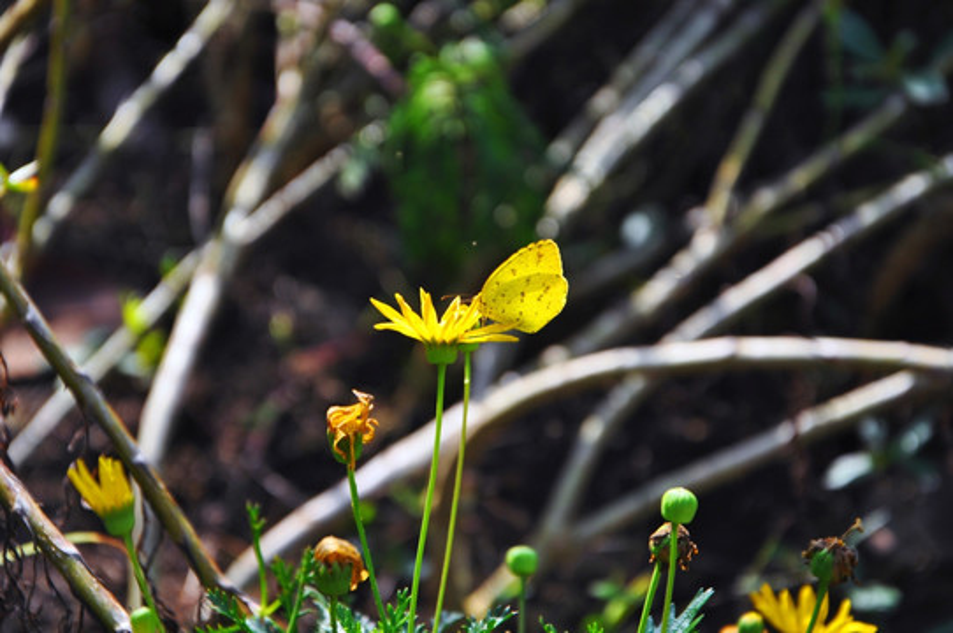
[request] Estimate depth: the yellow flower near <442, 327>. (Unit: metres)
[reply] 0.470 metres.
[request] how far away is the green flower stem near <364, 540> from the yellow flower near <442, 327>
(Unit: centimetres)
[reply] 6.4 centimetres.
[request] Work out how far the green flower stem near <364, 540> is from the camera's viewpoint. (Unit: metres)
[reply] 0.460 metres.
